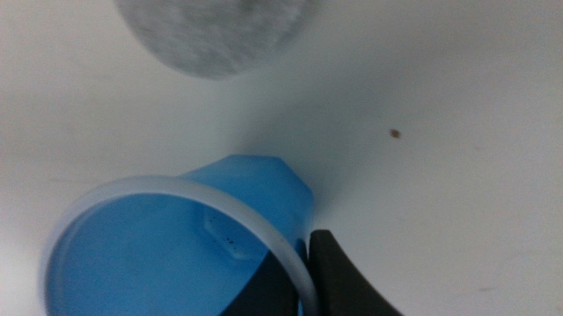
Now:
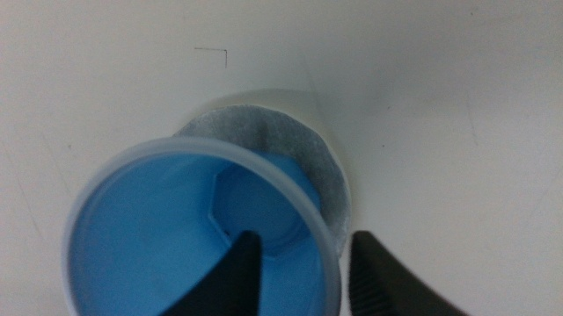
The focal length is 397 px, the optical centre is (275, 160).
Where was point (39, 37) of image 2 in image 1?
out of view
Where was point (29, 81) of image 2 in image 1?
out of view
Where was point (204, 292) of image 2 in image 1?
on the gripper
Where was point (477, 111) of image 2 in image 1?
out of view
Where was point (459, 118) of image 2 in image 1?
out of view
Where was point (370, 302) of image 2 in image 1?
on the gripper
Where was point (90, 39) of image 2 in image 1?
out of view
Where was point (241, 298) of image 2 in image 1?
on the gripper
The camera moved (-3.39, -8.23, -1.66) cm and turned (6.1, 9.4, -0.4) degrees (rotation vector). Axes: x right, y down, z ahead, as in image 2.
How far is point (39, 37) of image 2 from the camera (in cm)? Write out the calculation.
Match in image 1: out of view, so can't triangulate
Depth ~ 18.1 cm
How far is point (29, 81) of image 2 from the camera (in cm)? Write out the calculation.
Match in image 1: out of view, so can't triangulate
Depth ~ 18.4 cm
